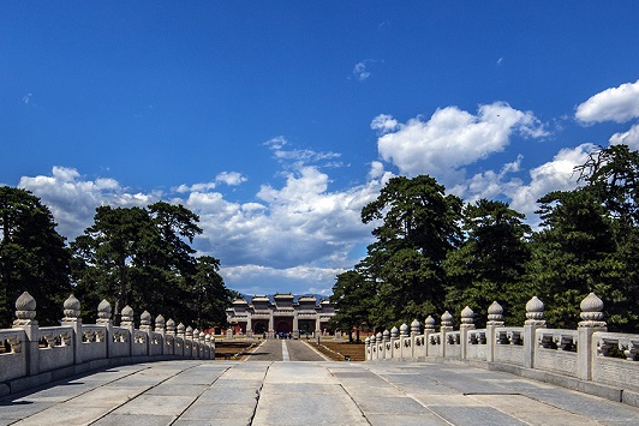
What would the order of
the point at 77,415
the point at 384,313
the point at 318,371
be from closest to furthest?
the point at 77,415
the point at 318,371
the point at 384,313

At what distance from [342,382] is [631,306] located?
14933 mm

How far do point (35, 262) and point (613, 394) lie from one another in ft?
98.9

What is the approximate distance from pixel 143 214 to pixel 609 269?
88.9ft

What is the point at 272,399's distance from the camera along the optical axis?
9355 millimetres

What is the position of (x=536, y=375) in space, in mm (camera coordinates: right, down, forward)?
(4032, 3011, 12389)

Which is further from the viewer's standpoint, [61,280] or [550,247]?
[61,280]

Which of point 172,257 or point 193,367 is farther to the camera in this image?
point 172,257

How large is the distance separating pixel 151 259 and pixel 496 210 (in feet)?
67.6

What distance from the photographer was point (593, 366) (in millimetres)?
10535

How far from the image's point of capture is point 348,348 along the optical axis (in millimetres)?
55789

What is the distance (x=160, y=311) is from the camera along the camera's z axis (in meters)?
39.0

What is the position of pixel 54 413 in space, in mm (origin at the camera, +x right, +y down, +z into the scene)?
(-3274, 2466, 7756)

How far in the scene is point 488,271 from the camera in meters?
29.3

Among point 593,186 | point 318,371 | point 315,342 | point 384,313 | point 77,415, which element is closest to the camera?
point 77,415

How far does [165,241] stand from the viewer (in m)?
40.2

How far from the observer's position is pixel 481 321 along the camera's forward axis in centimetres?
3021

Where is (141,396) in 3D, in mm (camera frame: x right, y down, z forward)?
(-2673, 2728, 9448)

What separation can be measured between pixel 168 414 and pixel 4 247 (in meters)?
26.8

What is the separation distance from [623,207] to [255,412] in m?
24.2

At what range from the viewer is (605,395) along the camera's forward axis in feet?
32.3

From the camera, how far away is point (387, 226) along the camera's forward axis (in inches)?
1415

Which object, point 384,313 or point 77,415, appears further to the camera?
point 384,313
